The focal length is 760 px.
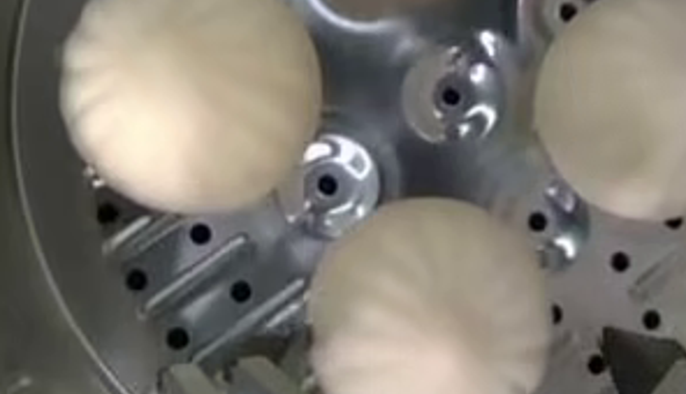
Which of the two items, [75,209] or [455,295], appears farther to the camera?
[75,209]

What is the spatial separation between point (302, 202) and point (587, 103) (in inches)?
3.88

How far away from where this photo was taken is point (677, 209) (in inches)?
8.94

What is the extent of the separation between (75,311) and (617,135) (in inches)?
7.04

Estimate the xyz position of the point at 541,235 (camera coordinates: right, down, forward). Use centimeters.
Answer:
(6.8, 1.3, 25.6)

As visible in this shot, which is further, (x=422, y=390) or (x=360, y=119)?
(x=360, y=119)

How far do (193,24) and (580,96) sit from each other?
11.6cm

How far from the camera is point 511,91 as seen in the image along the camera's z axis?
0.255m

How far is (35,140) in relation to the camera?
0.254 metres

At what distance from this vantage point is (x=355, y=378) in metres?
0.237

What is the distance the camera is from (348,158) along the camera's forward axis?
25.7cm

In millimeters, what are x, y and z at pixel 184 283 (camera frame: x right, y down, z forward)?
(-51, 28, 258)

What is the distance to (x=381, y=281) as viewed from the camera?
23.9cm

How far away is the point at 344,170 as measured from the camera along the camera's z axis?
257 millimetres

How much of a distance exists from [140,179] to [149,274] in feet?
0.159

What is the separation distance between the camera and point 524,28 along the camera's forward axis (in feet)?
0.836

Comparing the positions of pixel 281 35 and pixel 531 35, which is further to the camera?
pixel 531 35

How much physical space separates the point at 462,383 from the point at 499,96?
9.6cm

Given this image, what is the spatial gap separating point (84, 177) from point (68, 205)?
0.010 metres

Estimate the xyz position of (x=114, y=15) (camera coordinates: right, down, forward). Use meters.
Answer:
(-0.062, -0.051, 0.215)

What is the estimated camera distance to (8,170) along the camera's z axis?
0.246m
